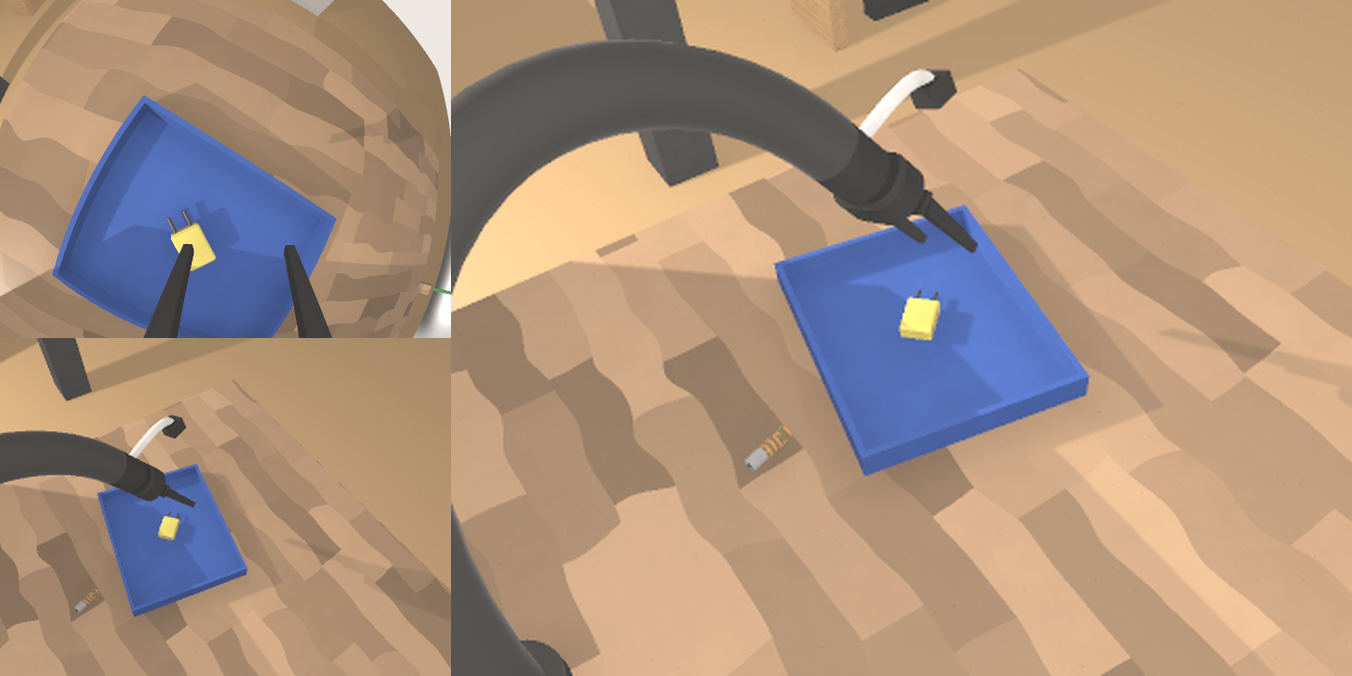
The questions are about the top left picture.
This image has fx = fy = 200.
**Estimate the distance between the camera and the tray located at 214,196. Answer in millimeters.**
~234 mm

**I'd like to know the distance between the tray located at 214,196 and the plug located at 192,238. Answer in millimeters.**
~56 mm

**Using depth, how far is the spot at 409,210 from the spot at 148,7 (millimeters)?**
~704 mm

